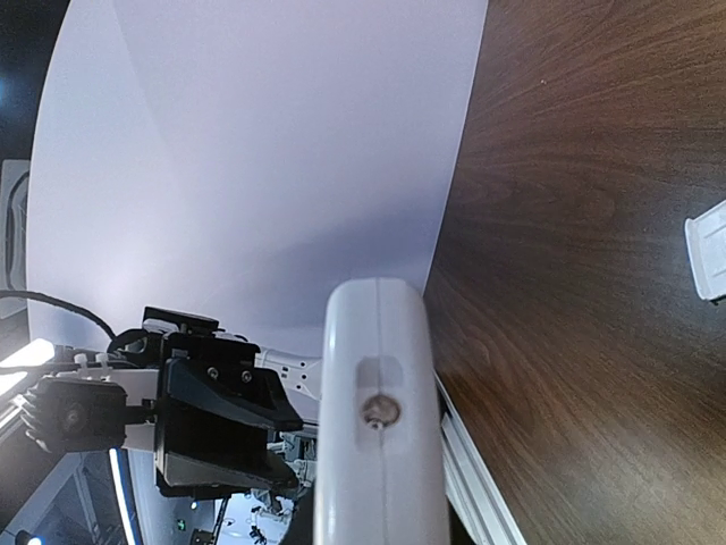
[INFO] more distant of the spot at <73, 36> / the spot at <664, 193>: The spot at <73, 36>
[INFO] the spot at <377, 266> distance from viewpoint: 741mm
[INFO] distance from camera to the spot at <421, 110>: 684mm
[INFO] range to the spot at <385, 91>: 674mm
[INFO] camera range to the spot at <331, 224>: 719mm
